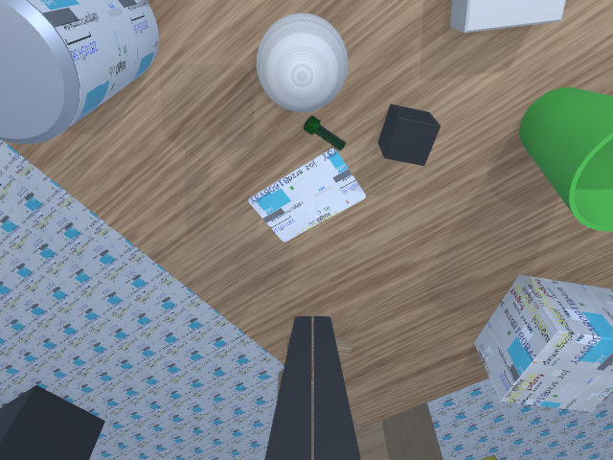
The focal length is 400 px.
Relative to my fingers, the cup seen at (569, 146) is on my right.
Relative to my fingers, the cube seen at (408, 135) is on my right.
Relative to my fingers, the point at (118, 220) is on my left.
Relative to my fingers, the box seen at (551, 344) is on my right.
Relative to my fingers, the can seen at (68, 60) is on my left.
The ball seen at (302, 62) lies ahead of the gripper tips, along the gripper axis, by 6.2 in.
